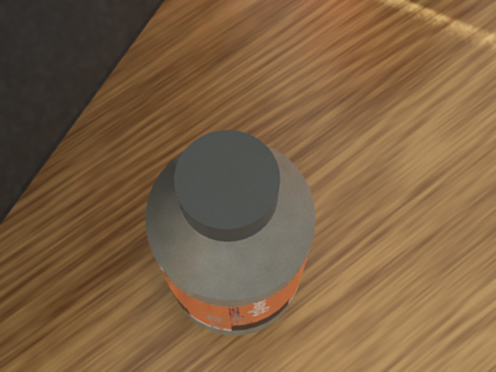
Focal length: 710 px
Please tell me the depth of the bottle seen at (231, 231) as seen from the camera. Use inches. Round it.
Roughly 8 inches
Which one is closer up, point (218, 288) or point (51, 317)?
Point (218, 288)
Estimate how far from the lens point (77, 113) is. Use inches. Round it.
Roughly 13 inches
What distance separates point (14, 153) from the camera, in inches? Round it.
Roughly 11 inches
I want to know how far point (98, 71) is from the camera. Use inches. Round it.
Roughly 13 inches
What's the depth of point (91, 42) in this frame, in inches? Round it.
Roughly 11 inches
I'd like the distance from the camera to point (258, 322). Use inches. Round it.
Roughly 11 inches
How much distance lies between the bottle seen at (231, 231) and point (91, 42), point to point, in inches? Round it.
Roughly 5 inches
